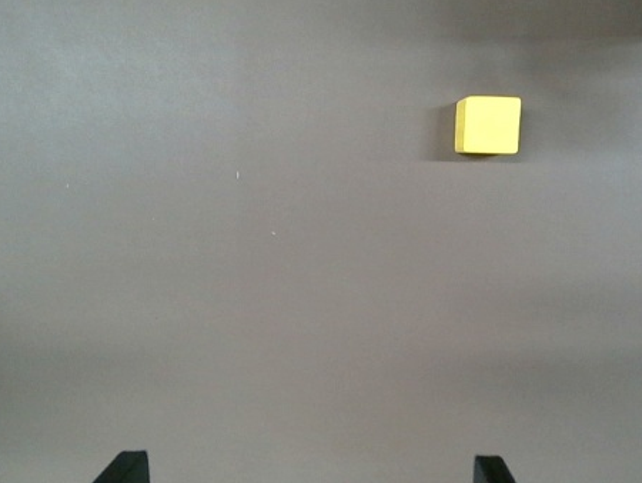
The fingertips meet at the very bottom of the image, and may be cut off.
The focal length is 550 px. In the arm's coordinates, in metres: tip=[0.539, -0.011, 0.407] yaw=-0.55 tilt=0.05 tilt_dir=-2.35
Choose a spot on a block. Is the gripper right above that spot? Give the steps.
Block: pixel (488, 123)
Where the gripper would land: (343, 259)
Offset right in the picture ~ 0.133 m
Offset up in the picture ~ 0.131 m
Picture right, in the arm's axes = (cos(yaw), sin(yaw)) = (cos(-0.55), sin(-0.55)) = (0.853, -0.523)
Picture up, in the arm's axes = (-sin(yaw), cos(yaw)) = (0.523, 0.853)
Move = offset right * picture right + offset up * picture up = 0.133 * (0.853, -0.523) + 0.131 * (0.523, 0.853) = (0.182, 0.042) m
New position = tip + move = (0.539, -0.011) + (0.182, 0.042) = (0.721, 0.031) m
Distance to move = sqrt(0.182**2 + 0.042**2) = 0.187 m
Lined up (within 0.02 m)? 0.187 >= 0.02, so no
